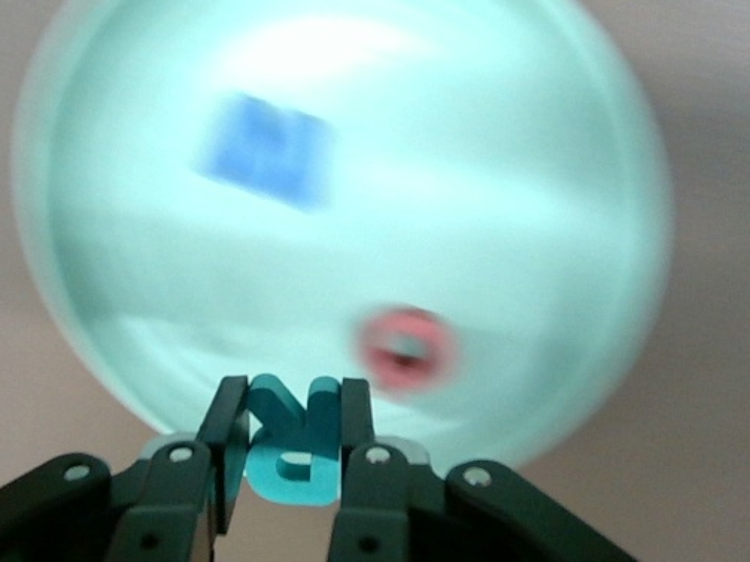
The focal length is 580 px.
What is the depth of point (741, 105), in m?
0.17
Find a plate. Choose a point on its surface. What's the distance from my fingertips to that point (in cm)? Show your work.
Where the fingertips would meet: pixel (293, 429), depth ≈ 16.4 cm
Plate: pixel (491, 115), depth ≈ 18.1 cm
Ahead = object depth - fingertip depth = 18.1 - 16.4 = 1.7 cm
Right of the fingertips ≈ 6.1 cm
Down from the fingertips ≈ -9.2 cm
Distance = sqrt(ahead^2 + right^2 + down^2) = sqrt(1.7^2 + 6.1^2 + (-9.2)^2) = 11.2 cm
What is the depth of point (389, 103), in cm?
18.6
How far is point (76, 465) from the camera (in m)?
0.11
